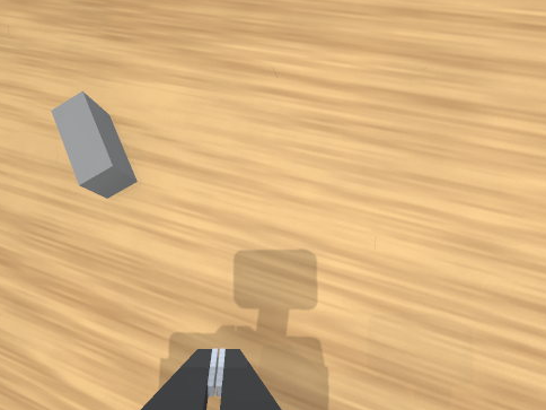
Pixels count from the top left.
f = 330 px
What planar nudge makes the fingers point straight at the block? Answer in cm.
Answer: left: 8, up: 6
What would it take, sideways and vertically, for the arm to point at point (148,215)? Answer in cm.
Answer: left: 5, up: 2
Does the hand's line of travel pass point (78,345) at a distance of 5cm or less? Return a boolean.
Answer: False
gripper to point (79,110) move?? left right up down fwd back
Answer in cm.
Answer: left: 9, up: 8, forward: 12
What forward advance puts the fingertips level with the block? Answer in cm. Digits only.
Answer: 10
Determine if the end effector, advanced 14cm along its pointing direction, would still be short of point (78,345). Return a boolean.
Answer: False
